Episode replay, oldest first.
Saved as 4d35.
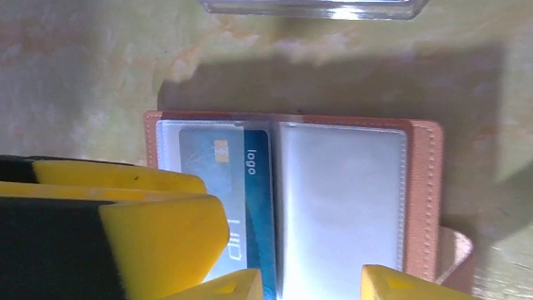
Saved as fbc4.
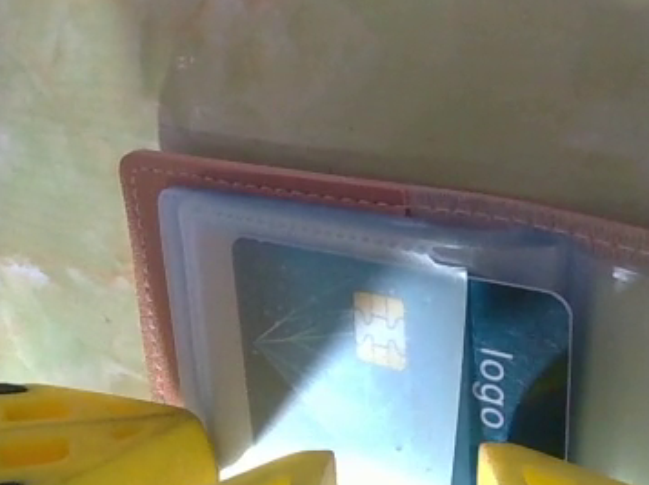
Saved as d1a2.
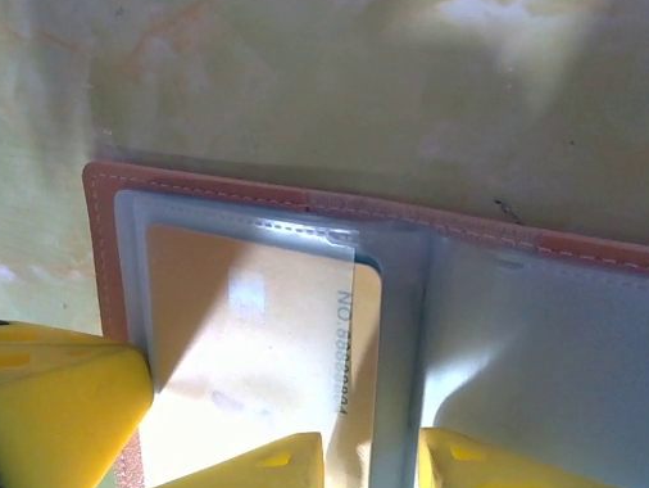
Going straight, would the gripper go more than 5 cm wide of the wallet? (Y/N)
N
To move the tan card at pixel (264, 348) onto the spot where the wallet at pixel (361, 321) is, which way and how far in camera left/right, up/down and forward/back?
2.0 cm to the right, then 0.7 cm up, then 1.1 cm back
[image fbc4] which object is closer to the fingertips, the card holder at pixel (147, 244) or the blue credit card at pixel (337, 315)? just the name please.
the blue credit card
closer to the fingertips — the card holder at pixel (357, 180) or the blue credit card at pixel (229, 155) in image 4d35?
the card holder
